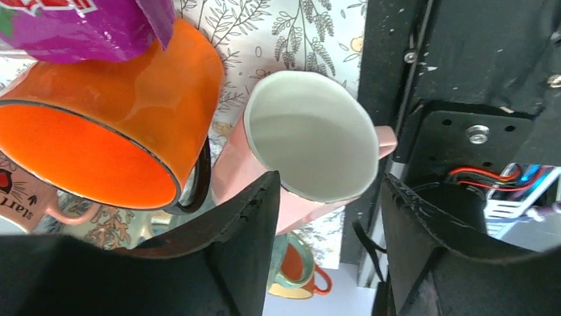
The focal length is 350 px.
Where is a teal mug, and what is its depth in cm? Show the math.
Location: (292, 282)
Edge pixels: (289, 287), (296, 235)
Span in the image = sqrt((296 - 289)^2 + (287 - 235)^2) = 52 px
Real span ≈ 5.0 cm
Depth = focal length * real span / span in the image = 350 * 5.0 / 52 = 33.7 cm
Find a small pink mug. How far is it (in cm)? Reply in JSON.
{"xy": [24, 199], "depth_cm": 24.0}
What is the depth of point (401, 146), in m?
0.263
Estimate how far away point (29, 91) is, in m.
0.137
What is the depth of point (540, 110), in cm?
21.4
